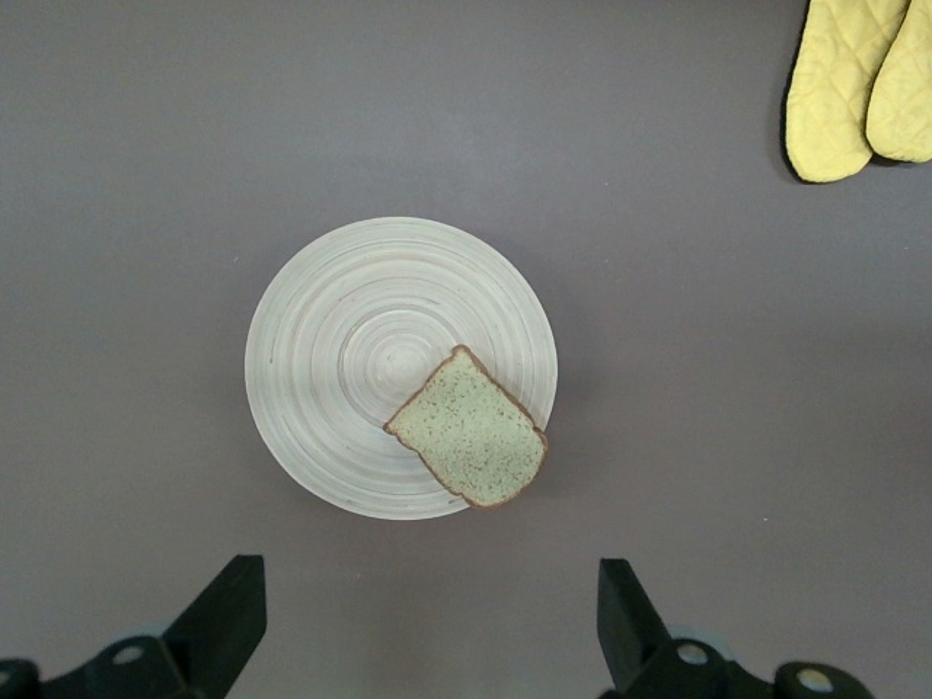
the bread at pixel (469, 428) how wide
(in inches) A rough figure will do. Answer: 5 inches
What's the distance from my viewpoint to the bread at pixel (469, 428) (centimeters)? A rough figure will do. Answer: 55 centimeters
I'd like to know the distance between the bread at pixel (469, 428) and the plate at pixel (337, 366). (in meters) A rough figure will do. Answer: 0.15 meters
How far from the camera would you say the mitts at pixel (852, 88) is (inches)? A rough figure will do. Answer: 21 inches
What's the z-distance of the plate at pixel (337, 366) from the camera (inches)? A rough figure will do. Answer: 22 inches
